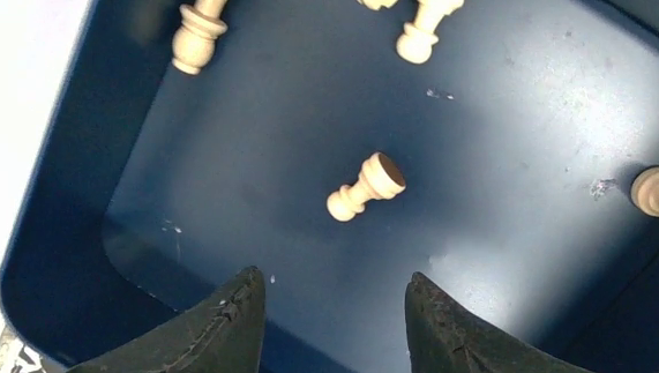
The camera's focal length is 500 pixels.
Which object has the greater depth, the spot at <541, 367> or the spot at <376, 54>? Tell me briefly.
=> Probably the spot at <376, 54>.
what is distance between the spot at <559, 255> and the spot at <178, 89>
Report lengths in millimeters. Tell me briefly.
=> Best guess: 152 millimetres.
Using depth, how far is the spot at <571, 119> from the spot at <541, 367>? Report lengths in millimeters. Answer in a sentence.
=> That's roughly 114 millimetres.
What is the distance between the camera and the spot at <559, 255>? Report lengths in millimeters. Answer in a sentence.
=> It's about 176 millimetres away.
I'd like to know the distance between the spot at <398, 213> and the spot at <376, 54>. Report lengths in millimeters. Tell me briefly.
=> roughly 56 millimetres
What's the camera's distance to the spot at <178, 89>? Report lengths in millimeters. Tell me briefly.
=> Close to 190 millimetres.
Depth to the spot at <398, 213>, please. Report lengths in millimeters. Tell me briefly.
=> Approximately 184 millimetres.
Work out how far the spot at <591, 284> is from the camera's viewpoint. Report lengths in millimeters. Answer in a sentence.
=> That's 176 millimetres.
